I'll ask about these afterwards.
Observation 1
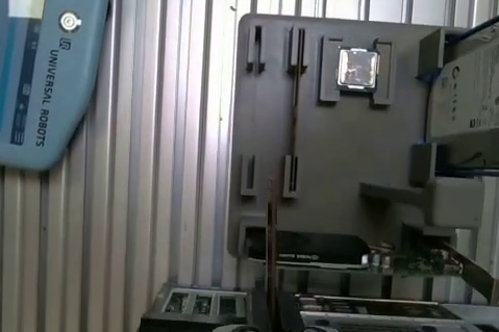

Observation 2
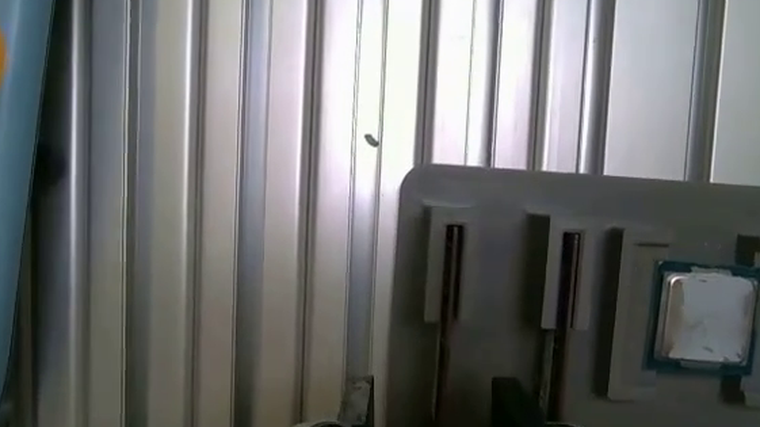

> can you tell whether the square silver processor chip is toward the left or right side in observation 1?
right
